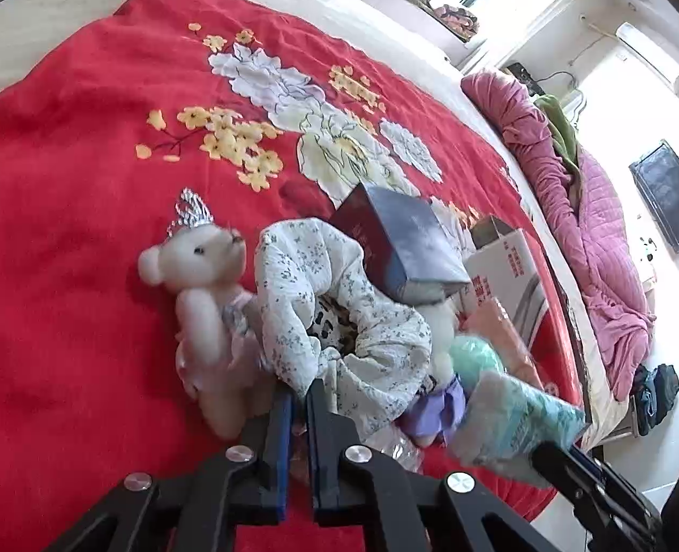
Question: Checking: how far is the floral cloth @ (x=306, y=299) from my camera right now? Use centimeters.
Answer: Approximately 12.4 centimeters.

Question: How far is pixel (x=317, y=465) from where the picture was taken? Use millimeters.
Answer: I'd say 72 millimeters.

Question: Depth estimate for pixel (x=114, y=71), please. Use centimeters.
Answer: 18.5 centimeters, roughly.

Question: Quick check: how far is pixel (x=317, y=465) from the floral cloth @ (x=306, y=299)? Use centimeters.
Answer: It's about 6.5 centimeters.

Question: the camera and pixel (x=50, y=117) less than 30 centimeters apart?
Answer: yes

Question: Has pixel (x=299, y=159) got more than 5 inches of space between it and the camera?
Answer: yes

